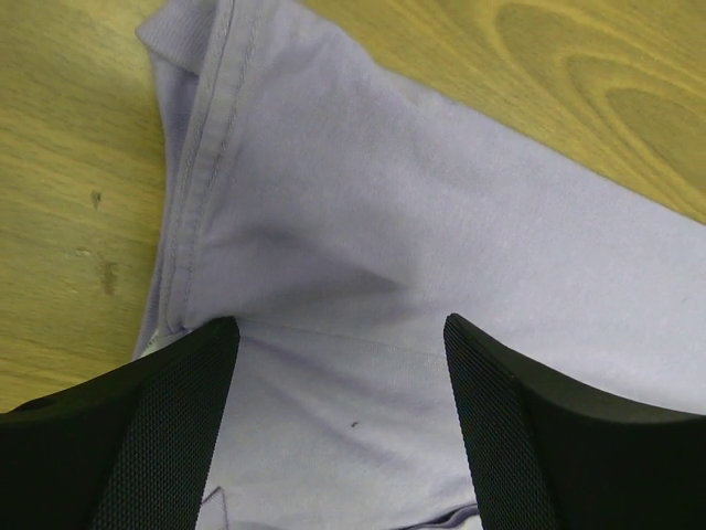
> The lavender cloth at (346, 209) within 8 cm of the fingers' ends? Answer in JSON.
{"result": true}
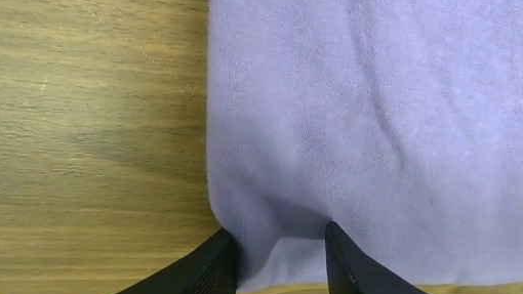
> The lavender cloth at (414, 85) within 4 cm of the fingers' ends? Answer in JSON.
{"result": false}
